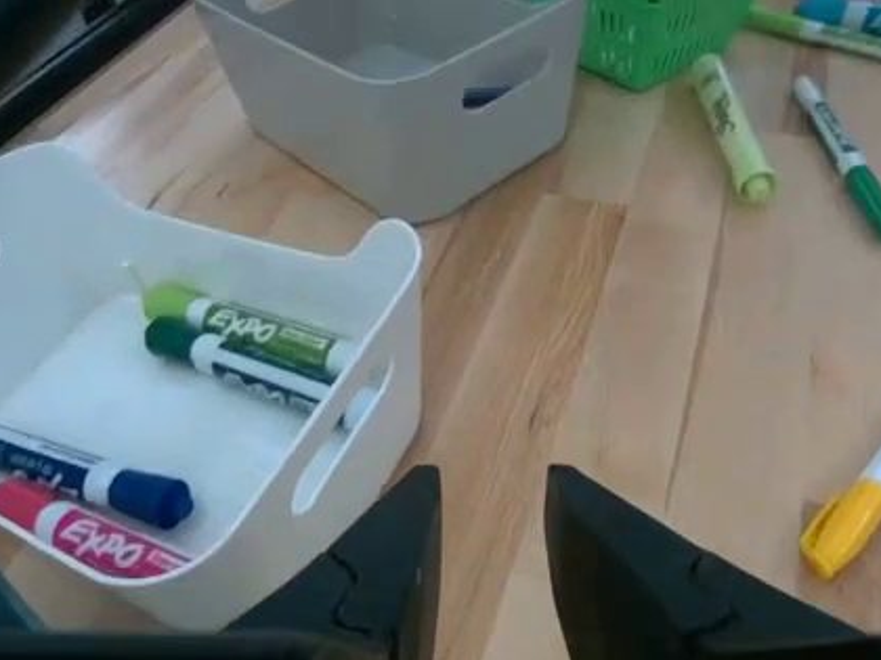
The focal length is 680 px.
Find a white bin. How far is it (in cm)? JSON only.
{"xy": [395, 40], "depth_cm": 45.7}
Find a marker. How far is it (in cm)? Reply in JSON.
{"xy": [842, 529], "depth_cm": 21.2}
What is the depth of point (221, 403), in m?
0.280
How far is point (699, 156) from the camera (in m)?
0.356
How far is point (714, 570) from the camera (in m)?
0.071
